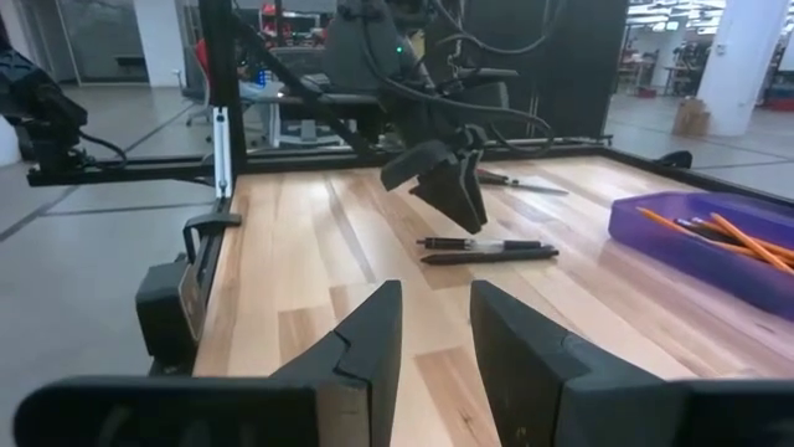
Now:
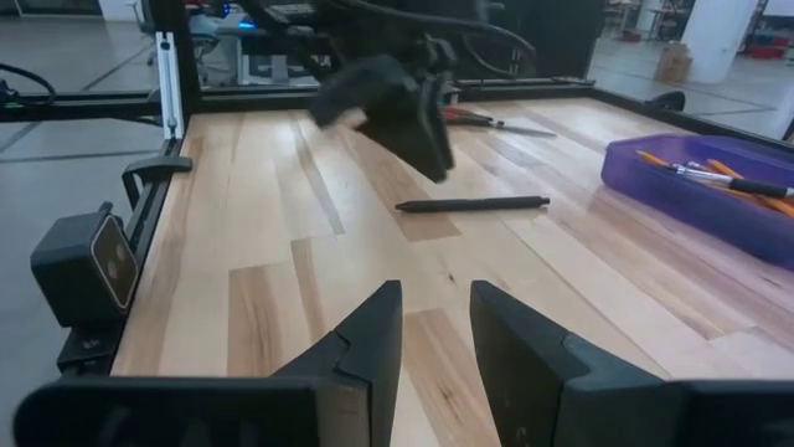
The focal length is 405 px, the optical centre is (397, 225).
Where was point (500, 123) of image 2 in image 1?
[515, 182]
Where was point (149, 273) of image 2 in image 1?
[212, 313]
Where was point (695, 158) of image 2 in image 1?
[699, 214]
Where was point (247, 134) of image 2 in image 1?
[287, 193]
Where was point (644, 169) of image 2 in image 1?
[646, 225]
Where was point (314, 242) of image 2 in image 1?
[349, 289]
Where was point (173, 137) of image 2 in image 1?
[223, 195]
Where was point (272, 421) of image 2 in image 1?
on the gripper
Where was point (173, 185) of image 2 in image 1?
[226, 238]
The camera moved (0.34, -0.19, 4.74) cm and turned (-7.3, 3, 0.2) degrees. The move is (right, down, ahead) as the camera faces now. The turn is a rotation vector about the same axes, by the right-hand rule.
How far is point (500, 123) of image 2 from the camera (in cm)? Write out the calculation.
Match in image 1: (515, 182)
Lens distortion: small
Corrected for the turn = (515, 182) rotated by (7.3, -3, -0.2) degrees = (494, 129)
Parallax in x = 494 - 500 = -6 px, too small to triangulate
Depth by eye ≈ 59.7 cm
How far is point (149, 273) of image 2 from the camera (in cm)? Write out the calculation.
Match in image 1: (212, 313)
Lens distortion: small
Corrected for the turn = (212, 313) rotated by (7.3, -3, -0.2) degrees = (190, 262)
Parallax in x = 190 - 149 = 41 px
Pixels from centre = 190 - 397 = -207 px
Depth = (focal length × move right - pixels from centre × move ahead) / parallax = (405 × 0.34 - (-207) × 4.74) / 41 = (137.7 - (-981.18)) / 41 = 1118.88 / 41 = 27.3 cm
